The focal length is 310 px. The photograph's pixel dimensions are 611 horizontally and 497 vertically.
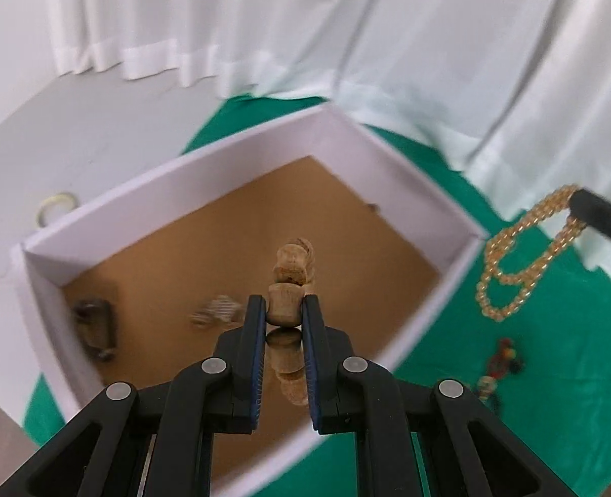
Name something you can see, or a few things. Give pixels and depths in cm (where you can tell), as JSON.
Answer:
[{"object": "necklace", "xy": [521, 254]}, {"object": "wooden bead bracelet", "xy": [291, 265]}, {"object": "white box", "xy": [400, 162], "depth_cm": 40.7}]

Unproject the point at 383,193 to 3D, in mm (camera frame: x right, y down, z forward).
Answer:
(119, -81, 454)

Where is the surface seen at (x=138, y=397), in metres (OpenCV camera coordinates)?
(-0.046, 0.043, 0.072)

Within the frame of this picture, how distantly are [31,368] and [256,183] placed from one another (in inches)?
16.47

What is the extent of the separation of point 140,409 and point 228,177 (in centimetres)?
38.0

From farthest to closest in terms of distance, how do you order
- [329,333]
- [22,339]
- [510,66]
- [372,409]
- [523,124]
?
[523,124], [510,66], [22,339], [329,333], [372,409]

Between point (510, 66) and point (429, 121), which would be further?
point (429, 121)

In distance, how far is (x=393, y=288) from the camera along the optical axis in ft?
1.362

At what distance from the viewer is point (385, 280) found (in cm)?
41.9

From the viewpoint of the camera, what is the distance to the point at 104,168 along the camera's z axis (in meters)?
0.440

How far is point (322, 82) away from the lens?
1.847 feet

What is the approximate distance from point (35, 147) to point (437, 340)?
794 millimetres

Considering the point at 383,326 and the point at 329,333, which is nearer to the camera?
the point at 329,333

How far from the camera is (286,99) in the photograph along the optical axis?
0.592 meters

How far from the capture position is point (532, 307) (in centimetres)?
45.0

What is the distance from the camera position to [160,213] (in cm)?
36.6

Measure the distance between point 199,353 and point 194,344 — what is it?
1.2 centimetres

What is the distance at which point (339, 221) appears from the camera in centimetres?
45.7
